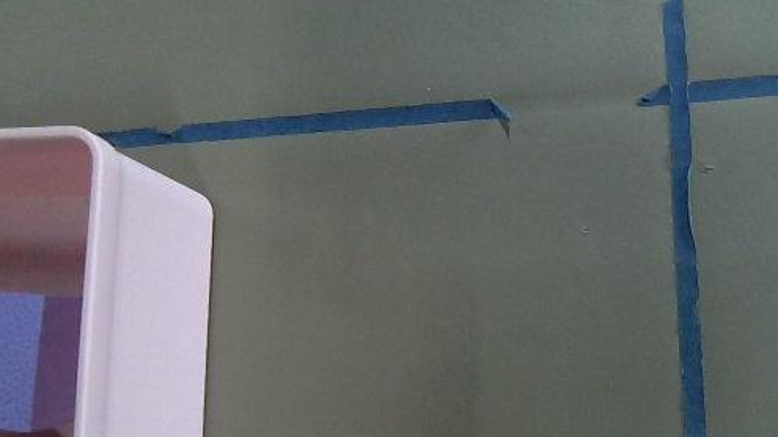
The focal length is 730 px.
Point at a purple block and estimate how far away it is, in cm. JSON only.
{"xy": [24, 330], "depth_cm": 32.4}
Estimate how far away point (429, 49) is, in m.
0.370
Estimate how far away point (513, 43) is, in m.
0.363
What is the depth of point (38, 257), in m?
0.394
